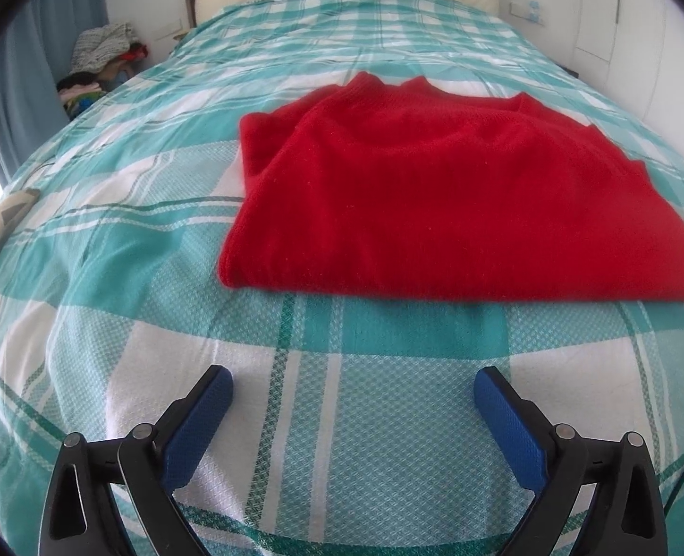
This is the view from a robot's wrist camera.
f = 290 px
Between point column 217, row 183 and point column 363, row 243, the object deeper in the scene is point column 217, row 183.
Between point column 354, row 518 and point column 184, row 208, the object deeper in the scene is point column 184, row 208.
Between point column 354, row 458 and point column 587, row 185, the object deeper in the scene is point column 587, row 185.
The depth of point column 427, row 168 is 15 cm.
